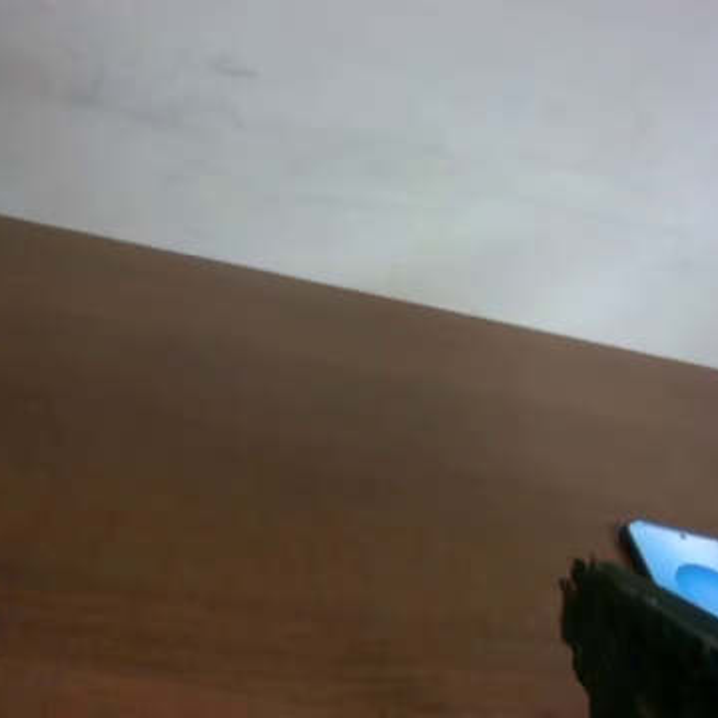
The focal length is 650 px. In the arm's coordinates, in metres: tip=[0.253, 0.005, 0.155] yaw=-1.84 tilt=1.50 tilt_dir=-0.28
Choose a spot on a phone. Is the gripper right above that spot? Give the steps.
Phone: at (693, 565)
Spot straight below the gripper: below the picture
Gap right in the picture ~ 0.286 m
Gap up in the picture ~ 0.208 m
Picture right, in the arm's axes = (cos(yaw), sin(yaw)) = (cos(-1.84), sin(-1.84)) = (-0.266, -0.964)
Picture up, in the arm's axes = (-sin(yaw), cos(yaw)) = (0.964, -0.266)
Move = gap right * picture right + gap up * picture up = 0.286 * (-0.266, -0.964) + 0.208 * (0.964, -0.266) = (0.124, -0.331) m
Target = tip + move = (0.253, 0.005) + (0.124, -0.331) = (0.377, -0.326) m
Length of the move = sqrt(0.124**2 + (-0.331)**2) = 0.353 m
Lined up (within 0.02 m)? 0.353 >= 0.02, so no
